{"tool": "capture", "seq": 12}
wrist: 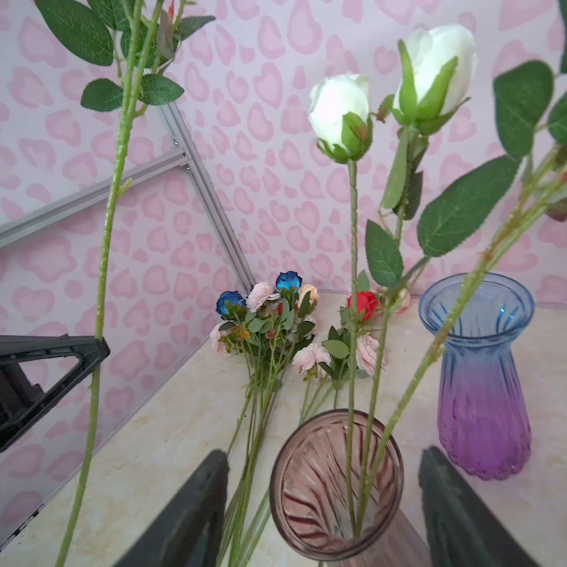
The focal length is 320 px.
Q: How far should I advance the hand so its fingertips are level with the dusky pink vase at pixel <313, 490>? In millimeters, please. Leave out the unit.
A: 95
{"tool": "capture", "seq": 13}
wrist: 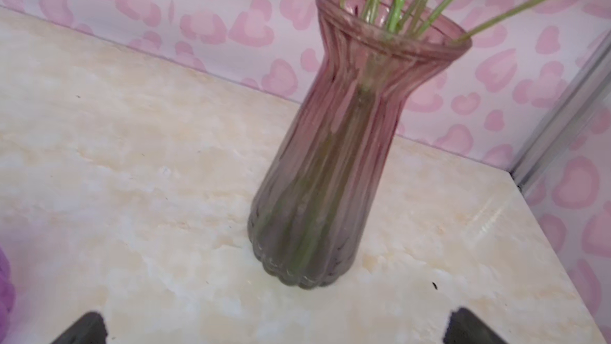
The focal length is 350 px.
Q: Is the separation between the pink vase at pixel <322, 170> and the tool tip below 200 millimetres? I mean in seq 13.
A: yes
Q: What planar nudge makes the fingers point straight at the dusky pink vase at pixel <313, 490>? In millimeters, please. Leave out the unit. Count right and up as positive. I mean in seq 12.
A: [-4, -162]
